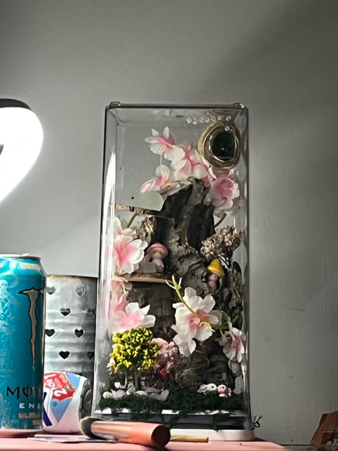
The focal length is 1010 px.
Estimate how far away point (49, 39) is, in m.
1.233
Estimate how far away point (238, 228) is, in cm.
97.6
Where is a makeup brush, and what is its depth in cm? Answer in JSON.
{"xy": [126, 431], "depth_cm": 82.5}
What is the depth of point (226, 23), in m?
1.248
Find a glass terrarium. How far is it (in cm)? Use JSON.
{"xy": [175, 270], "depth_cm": 95.2}
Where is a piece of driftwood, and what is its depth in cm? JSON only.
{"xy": [193, 276], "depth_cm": 95.1}
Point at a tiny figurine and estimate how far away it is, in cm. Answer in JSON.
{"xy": [215, 273], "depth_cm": 95.3}
